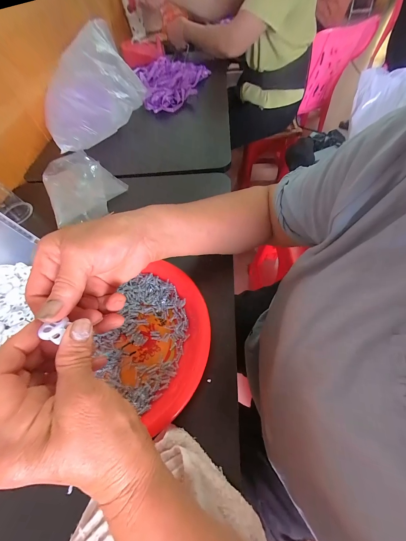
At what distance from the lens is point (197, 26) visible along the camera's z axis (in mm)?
735

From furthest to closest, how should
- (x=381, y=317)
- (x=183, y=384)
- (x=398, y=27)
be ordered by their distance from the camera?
(x=398, y=27) > (x=183, y=384) > (x=381, y=317)

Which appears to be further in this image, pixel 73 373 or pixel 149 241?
pixel 149 241

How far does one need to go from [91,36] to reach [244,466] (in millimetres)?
951

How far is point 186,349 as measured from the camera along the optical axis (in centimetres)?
26.6

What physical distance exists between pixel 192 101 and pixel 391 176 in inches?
27.13

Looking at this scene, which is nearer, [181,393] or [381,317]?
[381,317]

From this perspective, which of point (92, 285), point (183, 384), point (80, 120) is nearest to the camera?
point (92, 285)

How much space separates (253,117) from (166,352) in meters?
1.171

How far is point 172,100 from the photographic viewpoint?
24.03 inches

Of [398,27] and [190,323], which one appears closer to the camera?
[190,323]

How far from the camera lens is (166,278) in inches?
12.24

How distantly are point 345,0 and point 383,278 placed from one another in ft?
8.483

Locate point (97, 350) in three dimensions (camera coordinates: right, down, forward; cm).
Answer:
(-13.5, 10.3, 27.3)

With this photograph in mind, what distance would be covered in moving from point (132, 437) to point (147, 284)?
7.64 inches

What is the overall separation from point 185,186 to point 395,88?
1277 millimetres

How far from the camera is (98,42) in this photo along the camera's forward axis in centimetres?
51.9

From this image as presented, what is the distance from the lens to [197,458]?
20.1 centimetres

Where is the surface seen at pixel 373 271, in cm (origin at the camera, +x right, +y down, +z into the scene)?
(14.2, 0.1, 17.7)

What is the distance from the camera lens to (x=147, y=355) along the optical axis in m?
0.269

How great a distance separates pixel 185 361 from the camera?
0.258m

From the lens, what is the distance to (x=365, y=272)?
183 millimetres

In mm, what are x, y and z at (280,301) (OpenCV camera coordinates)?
(115, 46, 318)
